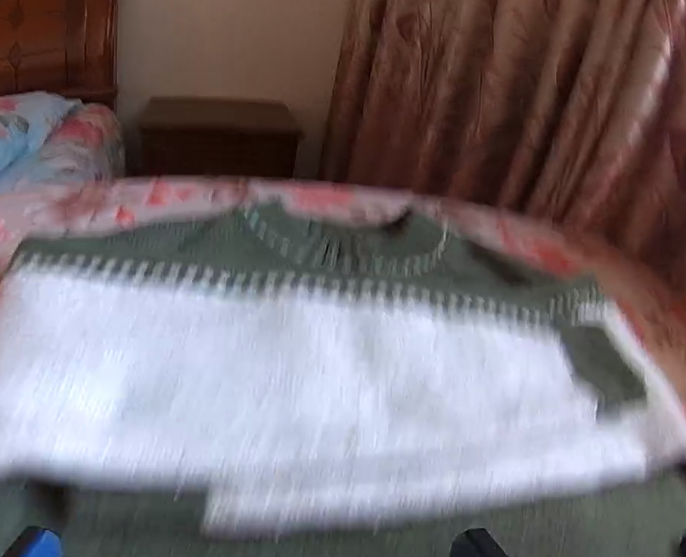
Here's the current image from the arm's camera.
Operator: I'd like the distance from the camera to pixel (233, 436). No need to be exact. Say it as you would aloud.
Robot: fifteen centimetres
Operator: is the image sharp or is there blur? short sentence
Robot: It's noticeably blurry, especially across the foreground.
Operator: From the camera's point of view, is pixel (600, 205) or pixel (646, 414) farther away?
Robot: pixel (600, 205)
Operator: Distance of pixel (439, 98) from the lens? No need to be exact. Say it as you would aloud.
Robot: ninety-two centimetres
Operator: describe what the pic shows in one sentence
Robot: A green and white knit sweater is spread out on a pink and red floral surface, with a wooden nightstand, part of a bed and a reddish-brown curtain behind it.
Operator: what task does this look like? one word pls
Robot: Folding
Operator: hey which is further back, the dark nightstand at (220, 134) or the patterned curtain at (560, 55)
Robot: the dark nightstand
